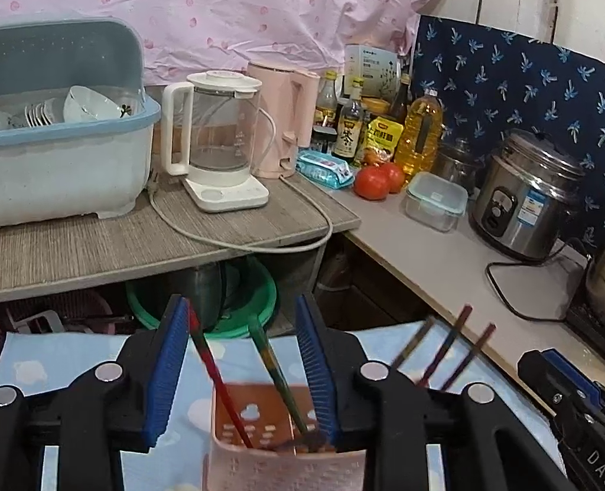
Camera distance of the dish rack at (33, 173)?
39.5 centimetres
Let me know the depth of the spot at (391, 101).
117.3 centimetres
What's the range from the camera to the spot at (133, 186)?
52.4 centimetres
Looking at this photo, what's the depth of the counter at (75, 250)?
45.6 centimetres
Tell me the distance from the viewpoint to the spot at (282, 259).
87.5 centimetres
